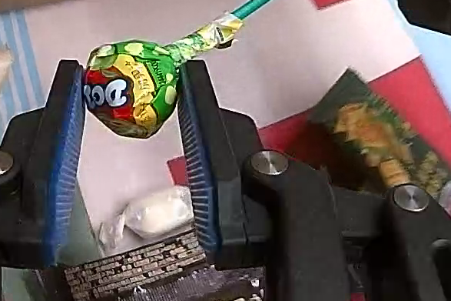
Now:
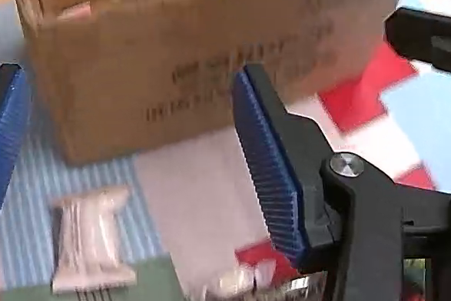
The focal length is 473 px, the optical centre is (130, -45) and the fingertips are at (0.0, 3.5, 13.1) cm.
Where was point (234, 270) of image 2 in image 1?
[167, 194]
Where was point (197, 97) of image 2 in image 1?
out of view
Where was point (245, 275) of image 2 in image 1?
[183, 204]
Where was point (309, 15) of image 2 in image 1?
out of view
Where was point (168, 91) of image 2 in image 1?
out of view
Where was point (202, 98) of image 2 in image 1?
out of view
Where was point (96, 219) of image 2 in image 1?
out of view
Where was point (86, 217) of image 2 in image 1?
out of view
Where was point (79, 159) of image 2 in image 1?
out of view
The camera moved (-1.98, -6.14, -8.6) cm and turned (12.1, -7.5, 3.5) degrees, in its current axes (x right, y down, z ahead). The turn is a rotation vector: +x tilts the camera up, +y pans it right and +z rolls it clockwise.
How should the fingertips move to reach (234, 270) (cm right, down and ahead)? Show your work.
Match in image 1: (167, 194)
Lens distortion: too large to triangulate
Estimated depth ~ 23.0 cm
Right of the camera ~ 6.2 cm
Down from the camera ~ 18.7 cm
From the fingertips = (right, down, depth) - fingertips = (6.2, 18.7, 23.0) - (0.0, 3.5, 13.1) = (6.2, 15.2, 9.9) cm
If I closed now, would that point be between the fingertips? no
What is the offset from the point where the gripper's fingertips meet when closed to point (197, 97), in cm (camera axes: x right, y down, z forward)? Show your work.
Match in image 1: out of view, so can't triangulate
Estimated depth ~ 27.0 cm
Right of the camera ~ 4.0 cm
Down from the camera ~ 8.4 cm
From the fingertips = (right, down, depth) - fingertips = (4.0, 8.4, 27.0) - (0.0, 3.5, 13.1) = (4.0, 4.9, 13.9) cm
If I closed now, would that point be between the fingertips? no
